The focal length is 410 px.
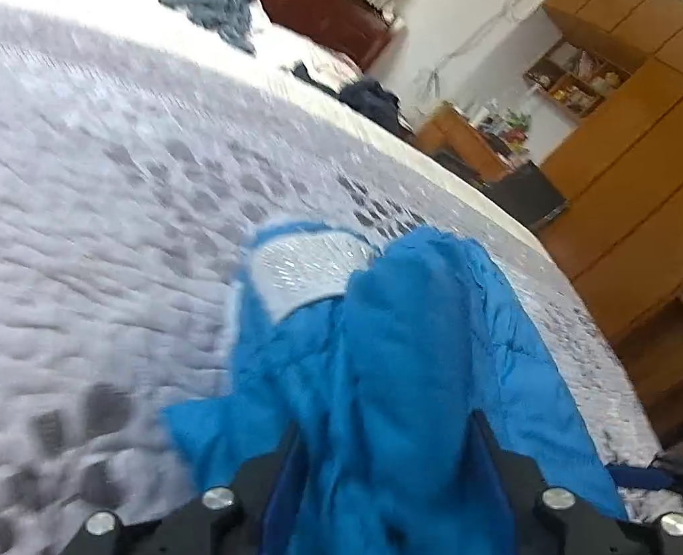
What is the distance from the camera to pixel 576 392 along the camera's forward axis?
1.569 ft

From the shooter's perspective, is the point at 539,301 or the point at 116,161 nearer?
the point at 116,161

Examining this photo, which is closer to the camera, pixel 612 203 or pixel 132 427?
pixel 132 427

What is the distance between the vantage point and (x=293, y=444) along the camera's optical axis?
0.332ft

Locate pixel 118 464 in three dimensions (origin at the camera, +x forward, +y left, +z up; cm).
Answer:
(13.7, 9.4, -7.2)

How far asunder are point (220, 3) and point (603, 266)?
2329 mm

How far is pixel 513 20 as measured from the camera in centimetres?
253.7

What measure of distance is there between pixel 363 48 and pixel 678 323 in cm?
251.3

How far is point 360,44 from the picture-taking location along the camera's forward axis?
2.482 meters

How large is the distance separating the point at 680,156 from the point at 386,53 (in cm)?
204.2

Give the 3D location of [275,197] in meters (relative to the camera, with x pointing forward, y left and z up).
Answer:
(0.353, 0.059, 0.070)

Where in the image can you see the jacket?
(406, 365)

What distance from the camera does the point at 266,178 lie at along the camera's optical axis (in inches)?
14.46

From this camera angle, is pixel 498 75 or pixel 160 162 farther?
pixel 498 75

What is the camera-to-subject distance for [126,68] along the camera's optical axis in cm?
35.1

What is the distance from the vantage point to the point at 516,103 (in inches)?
116.61

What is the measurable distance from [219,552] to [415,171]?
682 mm

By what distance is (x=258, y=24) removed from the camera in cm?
200.0
